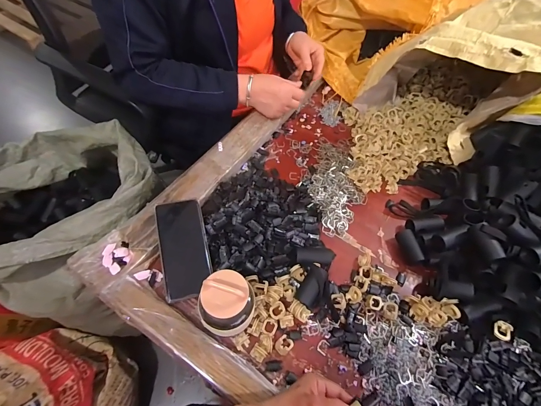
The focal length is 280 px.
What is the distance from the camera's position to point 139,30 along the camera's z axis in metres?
0.491

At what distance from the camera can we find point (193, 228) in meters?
0.489

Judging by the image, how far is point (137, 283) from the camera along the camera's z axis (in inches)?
17.72

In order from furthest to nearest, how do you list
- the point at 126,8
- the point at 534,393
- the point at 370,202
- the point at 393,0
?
the point at 393,0
the point at 370,202
the point at 126,8
the point at 534,393

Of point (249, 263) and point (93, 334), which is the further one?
point (93, 334)

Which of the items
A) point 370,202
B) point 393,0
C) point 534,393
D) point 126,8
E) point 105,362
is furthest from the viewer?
point 105,362

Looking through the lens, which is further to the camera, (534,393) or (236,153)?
(236,153)

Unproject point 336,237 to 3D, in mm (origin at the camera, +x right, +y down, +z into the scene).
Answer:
(124, 66, 534)

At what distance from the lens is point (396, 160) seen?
0.623 meters

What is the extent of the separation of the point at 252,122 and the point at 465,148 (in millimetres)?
458

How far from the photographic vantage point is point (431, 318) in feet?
1.488

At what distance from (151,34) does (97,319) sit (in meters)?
0.658

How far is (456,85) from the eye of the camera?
648mm

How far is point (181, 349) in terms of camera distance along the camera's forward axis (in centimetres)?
40.3

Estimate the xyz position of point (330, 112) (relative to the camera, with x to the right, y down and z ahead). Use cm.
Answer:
(15.4, -23.1, 72.1)

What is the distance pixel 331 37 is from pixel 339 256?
2.320 ft

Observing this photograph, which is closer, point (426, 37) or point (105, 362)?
point (426, 37)

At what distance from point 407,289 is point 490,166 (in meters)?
0.287

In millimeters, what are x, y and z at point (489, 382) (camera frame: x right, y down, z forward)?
(312, 256, 401)

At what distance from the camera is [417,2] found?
0.672 metres

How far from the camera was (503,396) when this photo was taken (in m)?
0.392

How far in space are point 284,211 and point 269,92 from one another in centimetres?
25.5

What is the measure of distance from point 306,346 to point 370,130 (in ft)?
1.554
